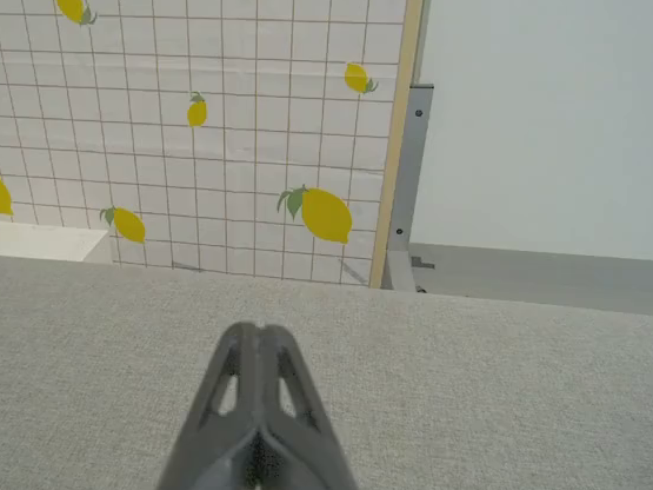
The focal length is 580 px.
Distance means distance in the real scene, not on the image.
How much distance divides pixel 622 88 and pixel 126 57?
764 millimetres

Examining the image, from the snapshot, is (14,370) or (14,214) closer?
(14,370)

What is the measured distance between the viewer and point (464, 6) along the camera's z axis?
949 mm

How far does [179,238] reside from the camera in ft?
3.172

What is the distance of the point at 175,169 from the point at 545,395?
0.706m

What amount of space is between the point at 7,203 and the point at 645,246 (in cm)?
112.5

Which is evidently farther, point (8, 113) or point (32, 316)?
point (8, 113)

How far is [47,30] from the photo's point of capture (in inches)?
32.51

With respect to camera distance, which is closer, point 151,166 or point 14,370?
point 14,370

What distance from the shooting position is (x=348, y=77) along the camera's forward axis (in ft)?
2.751

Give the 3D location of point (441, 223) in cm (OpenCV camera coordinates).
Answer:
(20.8, -3.7, 111.6)

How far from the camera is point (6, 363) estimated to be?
1.029 feet

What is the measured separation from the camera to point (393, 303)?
422 millimetres

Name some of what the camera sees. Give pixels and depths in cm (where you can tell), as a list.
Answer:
- lemon-print panel [48, 88]: 86.5 cm
- white box [35, 242]

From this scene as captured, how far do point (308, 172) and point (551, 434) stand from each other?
0.643 m

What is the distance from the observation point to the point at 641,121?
1.015 m

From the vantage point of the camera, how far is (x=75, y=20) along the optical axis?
0.819 meters

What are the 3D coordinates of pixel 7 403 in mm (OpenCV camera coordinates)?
(-169, 84, 284)
